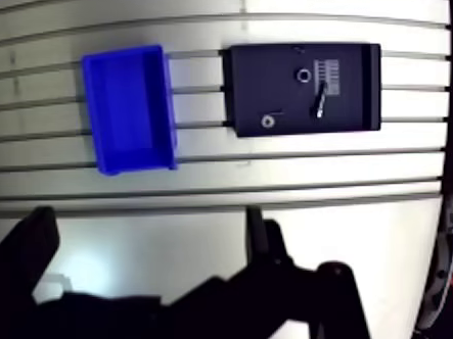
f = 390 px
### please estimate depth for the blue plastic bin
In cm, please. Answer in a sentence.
In this image, the depth of the blue plastic bin is roughly 53.4 centimeters.

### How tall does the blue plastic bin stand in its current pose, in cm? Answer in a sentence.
In this pose, the height of the blue plastic bin is 7.3 centimeters.

